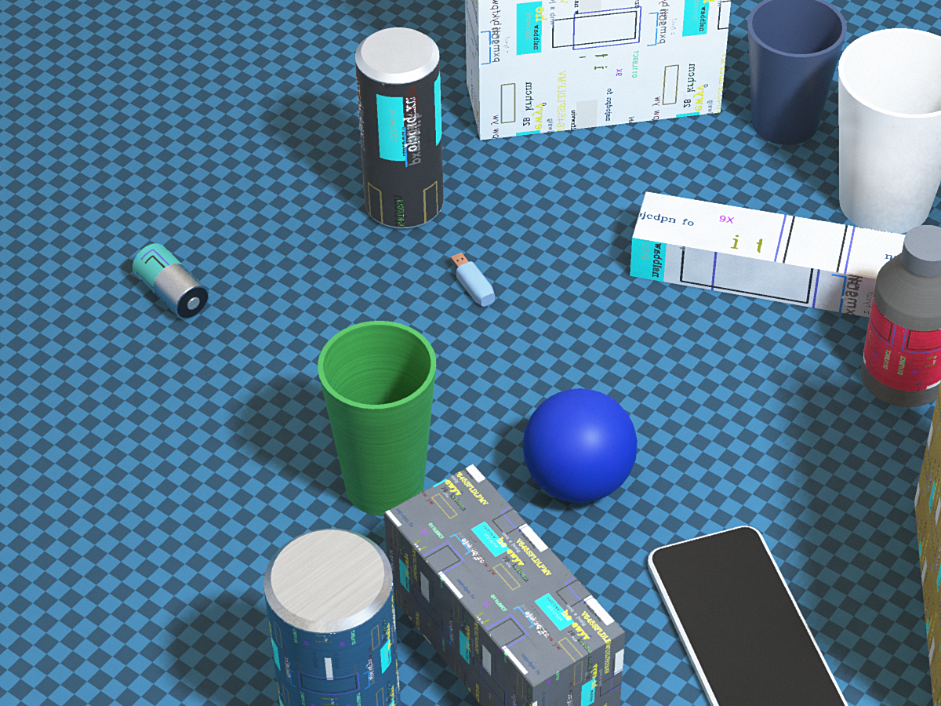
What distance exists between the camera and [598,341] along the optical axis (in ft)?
4.62

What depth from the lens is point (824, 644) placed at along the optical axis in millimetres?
1250

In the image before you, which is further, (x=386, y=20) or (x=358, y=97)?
(x=386, y=20)

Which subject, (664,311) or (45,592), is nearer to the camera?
(45,592)

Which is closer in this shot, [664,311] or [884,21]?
[664,311]

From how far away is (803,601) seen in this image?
1.27m

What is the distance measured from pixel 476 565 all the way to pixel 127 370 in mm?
315

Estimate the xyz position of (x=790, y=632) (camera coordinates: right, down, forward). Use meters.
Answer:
(0.179, 0.157, 1.246)

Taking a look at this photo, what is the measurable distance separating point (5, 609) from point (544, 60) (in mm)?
515

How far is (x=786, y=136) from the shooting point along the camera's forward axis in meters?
1.52

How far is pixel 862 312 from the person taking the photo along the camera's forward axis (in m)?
1.42

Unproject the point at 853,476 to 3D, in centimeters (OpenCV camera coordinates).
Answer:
(22.9, 7.4, 133.1)

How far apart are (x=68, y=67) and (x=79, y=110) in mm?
48

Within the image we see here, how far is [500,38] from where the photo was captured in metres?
1.47

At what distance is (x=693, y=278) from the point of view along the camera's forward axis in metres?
1.43

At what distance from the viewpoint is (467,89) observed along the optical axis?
5.156ft

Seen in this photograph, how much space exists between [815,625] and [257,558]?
323 mm
